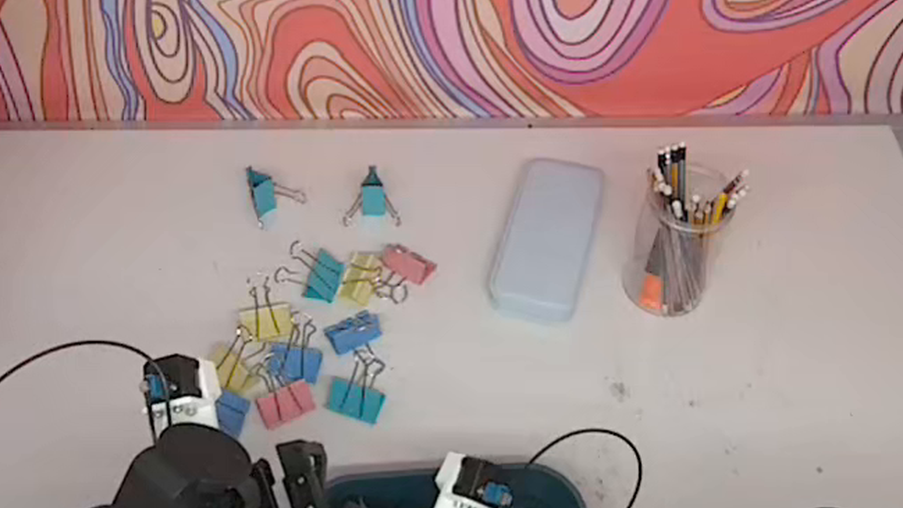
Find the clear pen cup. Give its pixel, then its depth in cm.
(683, 212), 93.3 cm
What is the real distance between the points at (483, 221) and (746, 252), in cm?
28.8
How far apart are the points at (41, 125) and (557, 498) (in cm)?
77.7
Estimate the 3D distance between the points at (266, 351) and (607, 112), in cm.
52.4
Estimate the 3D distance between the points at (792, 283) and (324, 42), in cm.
57.8
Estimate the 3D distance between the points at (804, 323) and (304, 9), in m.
0.635
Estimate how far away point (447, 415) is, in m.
0.985
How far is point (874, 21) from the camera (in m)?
1.170
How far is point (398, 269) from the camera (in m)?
1.082
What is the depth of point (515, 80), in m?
1.226
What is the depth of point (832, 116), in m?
1.274
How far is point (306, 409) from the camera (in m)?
0.980
